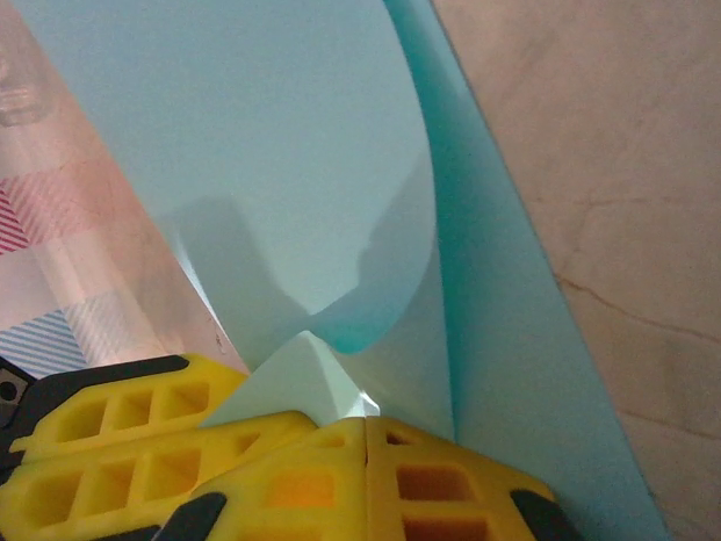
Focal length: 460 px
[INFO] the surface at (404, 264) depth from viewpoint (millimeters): 68
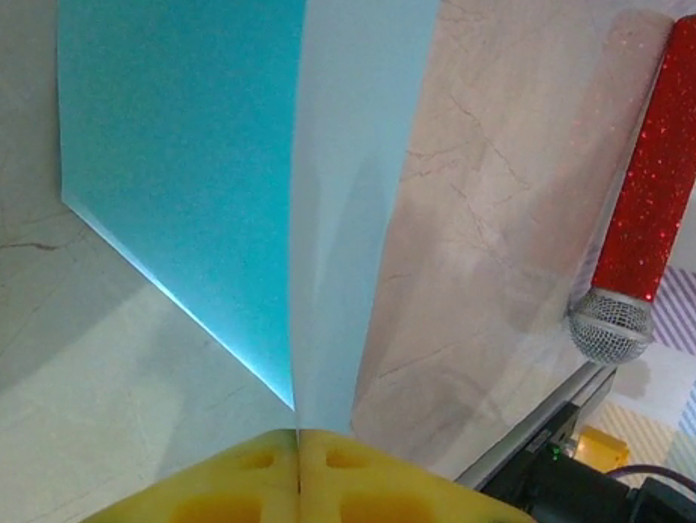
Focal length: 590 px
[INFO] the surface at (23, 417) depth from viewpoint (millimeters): 100
